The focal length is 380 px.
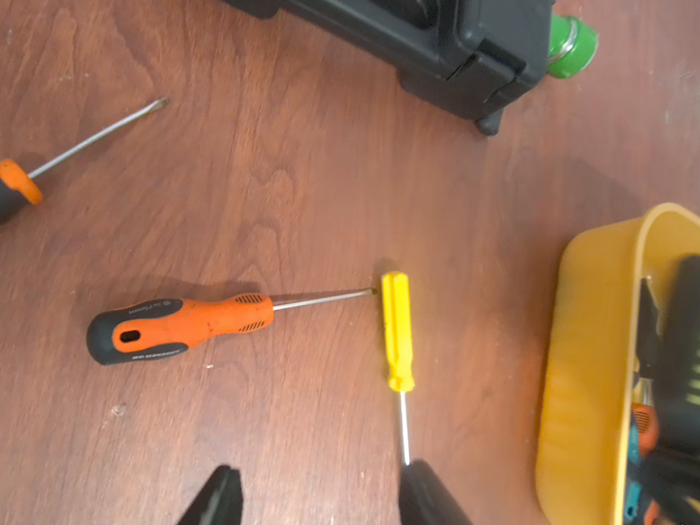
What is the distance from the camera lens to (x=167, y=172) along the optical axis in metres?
0.194

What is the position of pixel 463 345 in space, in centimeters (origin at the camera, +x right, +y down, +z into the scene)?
(8.0, 5.6, 27.7)

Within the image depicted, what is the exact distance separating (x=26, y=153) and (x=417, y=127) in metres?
0.228

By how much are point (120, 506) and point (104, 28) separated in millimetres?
222

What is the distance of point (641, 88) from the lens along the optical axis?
0.411 meters

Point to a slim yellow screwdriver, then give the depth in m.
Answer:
(396,327), 0.239 m

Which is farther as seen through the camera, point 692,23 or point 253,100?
point 692,23

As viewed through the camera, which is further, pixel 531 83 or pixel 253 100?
pixel 531 83

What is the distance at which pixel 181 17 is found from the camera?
20.2 centimetres

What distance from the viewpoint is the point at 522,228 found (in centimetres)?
31.3

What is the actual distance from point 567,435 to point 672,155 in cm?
32.7

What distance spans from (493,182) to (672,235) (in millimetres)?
154

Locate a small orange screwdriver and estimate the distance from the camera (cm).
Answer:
[190, 321], 17.3 cm

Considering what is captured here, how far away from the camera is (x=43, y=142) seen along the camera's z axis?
0.555 ft

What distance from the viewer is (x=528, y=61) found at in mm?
230

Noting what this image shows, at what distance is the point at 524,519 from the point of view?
291 millimetres

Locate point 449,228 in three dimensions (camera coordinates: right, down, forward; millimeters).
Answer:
(71, -23, 279)

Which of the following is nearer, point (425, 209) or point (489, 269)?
point (425, 209)

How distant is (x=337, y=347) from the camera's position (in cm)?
23.2
